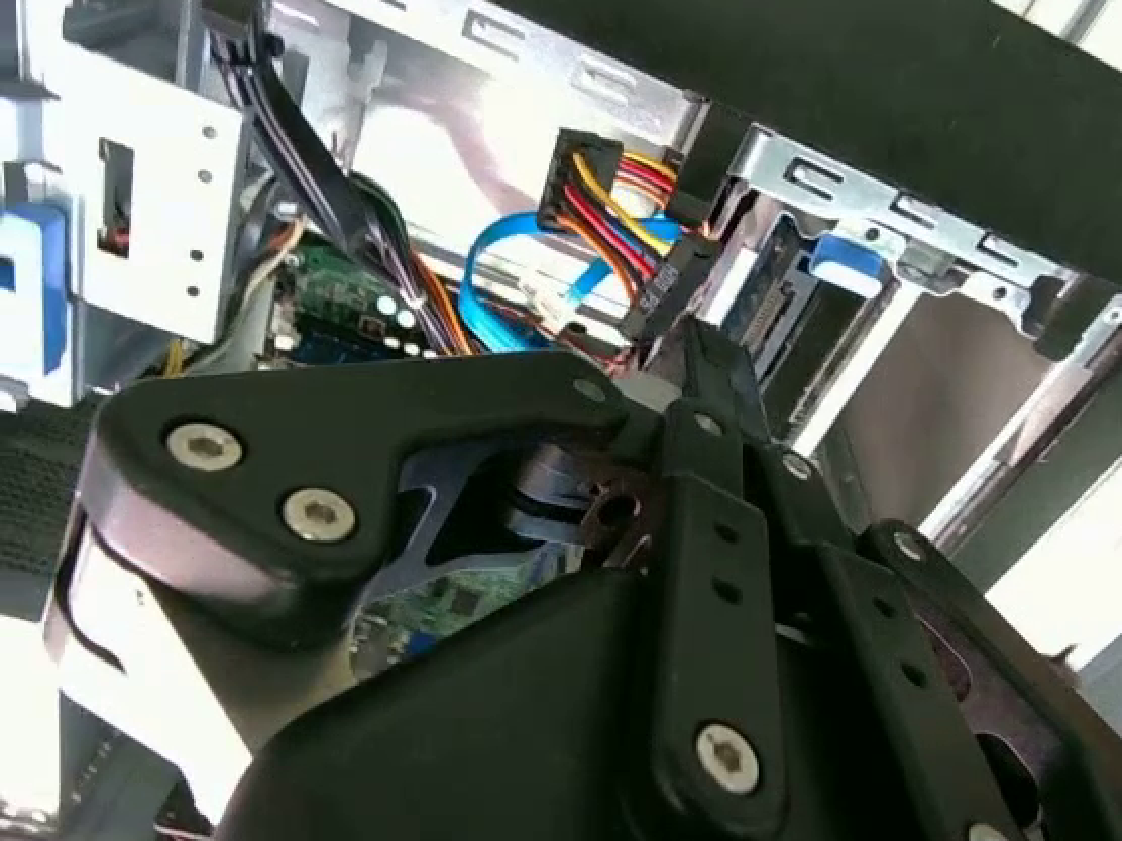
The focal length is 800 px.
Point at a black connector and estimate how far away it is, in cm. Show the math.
Location: (683, 271)
Endpoints: (635, 341), (707, 239)
Span in pixels = √((707 − 635)² + (341 − 239)²) = 125 px
True span ≈ 2.5 cm
Depth = focal length × true span / span in pixels = 800 × 2.5 / 125 = 16.0 cm
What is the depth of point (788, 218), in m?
0.198
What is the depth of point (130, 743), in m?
0.385
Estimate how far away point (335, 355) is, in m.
0.346
